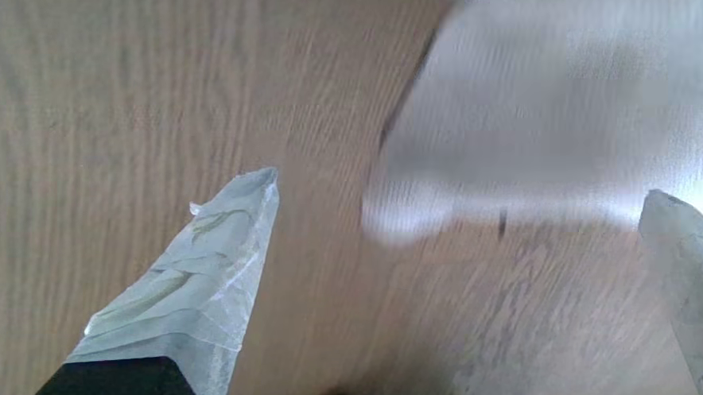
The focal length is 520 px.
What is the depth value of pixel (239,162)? 32.5 cm.
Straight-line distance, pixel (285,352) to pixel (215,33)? 24.8 cm.
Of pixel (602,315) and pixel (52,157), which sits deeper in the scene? Pixel (602,315).
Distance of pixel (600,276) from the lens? 57.8 cm.
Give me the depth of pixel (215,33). 28.8 cm.
